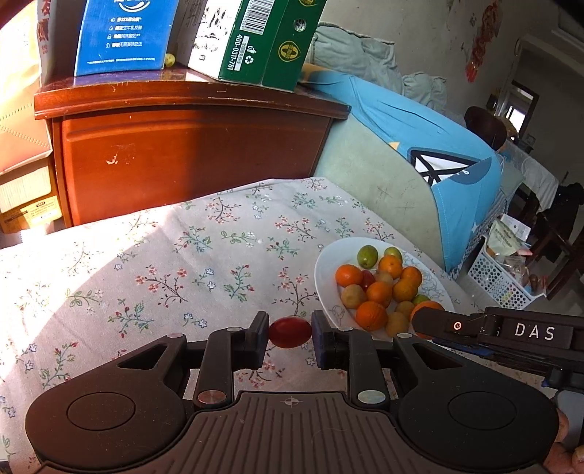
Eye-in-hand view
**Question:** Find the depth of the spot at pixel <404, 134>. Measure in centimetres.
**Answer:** 39.4 cm.

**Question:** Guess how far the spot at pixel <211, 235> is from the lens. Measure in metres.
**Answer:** 0.327 m.

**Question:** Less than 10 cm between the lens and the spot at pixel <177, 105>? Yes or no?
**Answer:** No.

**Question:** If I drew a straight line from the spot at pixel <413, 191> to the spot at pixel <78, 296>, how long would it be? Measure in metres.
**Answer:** 0.479 m.

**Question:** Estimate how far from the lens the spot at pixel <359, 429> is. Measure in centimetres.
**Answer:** 4.9 cm.

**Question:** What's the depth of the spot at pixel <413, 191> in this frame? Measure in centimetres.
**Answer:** 41.3 cm.

